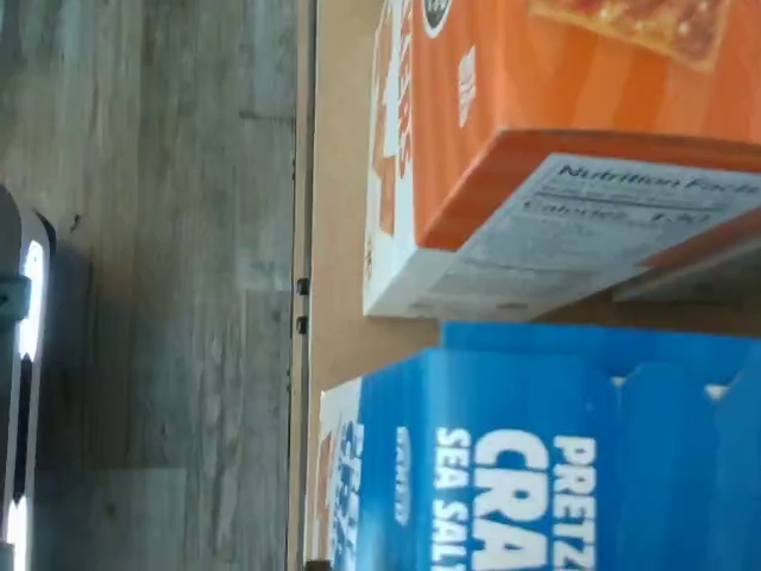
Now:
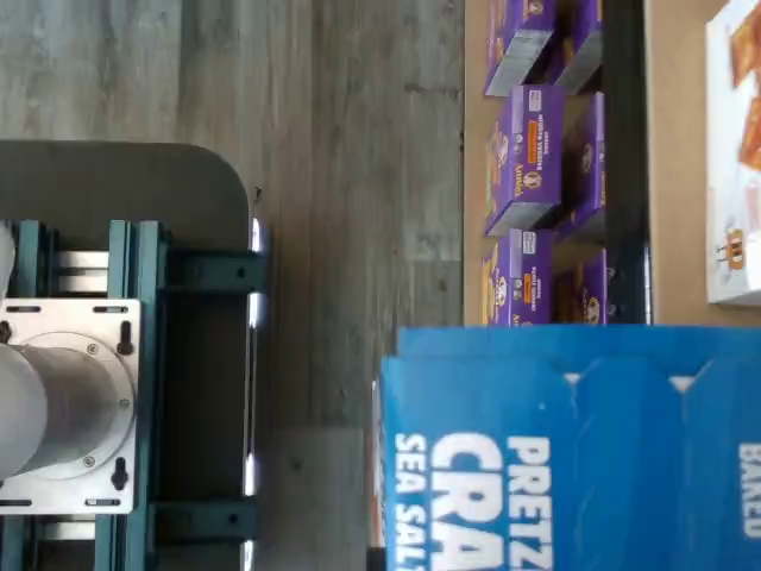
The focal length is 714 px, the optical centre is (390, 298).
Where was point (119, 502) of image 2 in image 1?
out of view
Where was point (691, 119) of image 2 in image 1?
[354, 126]
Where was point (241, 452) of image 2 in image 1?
[3, 495]
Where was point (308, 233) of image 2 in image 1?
[132, 261]
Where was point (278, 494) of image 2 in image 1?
[90, 541]
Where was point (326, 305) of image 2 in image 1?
[149, 336]
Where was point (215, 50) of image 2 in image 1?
[36, 70]
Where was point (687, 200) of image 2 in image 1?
[347, 209]
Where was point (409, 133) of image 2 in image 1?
[243, 160]
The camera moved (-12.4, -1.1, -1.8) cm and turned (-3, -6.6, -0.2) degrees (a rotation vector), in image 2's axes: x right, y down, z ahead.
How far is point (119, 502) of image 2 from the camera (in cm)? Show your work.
In image 1: out of view, so can't triangulate
Depth ≈ 62.2 cm
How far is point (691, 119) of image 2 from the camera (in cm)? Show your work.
In image 1: (354, 126)
Lens distortion: small
Without the rotation = (354, 126) rotated by (3, 6.6, 0.2) degrees = (437, 86)
Shift in x = 437 - 691 = -254 px
Pixels from centre = 437 - 390 = 47 px
Depth = (focal length · move right - pixels from centre · move ahead) / shift = (714 · (-12.4) - 47 · (-1.8)) / (-254) = (-8853.6 - (-84.6)) / (-254) = -8769 / (-254) = 34.5 cm
